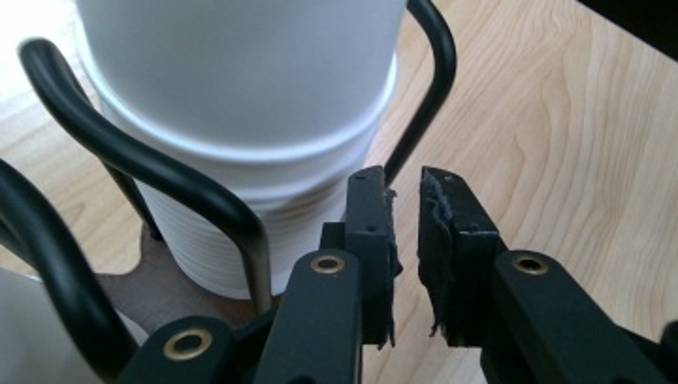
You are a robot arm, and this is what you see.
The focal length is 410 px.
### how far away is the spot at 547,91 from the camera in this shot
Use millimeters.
299 mm

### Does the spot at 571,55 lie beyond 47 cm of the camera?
no

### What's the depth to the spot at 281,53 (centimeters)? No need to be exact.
7 cm

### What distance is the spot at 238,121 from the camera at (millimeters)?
84 mm

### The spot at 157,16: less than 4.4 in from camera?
yes

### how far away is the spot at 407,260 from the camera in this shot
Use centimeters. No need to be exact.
21 cm

